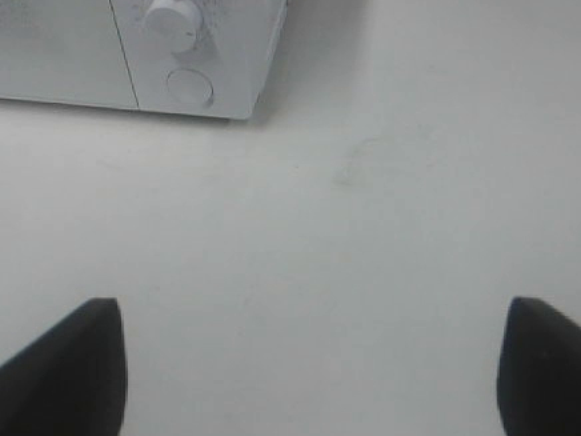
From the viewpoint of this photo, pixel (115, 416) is 120 millimeters away.
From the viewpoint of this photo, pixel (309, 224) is 473 millimeters away.
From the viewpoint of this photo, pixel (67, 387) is 98 millimeters away.
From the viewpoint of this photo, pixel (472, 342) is 409 millimeters away.
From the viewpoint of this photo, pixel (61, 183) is 509 millimeters away.
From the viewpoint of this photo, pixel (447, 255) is 451 millimeters away.
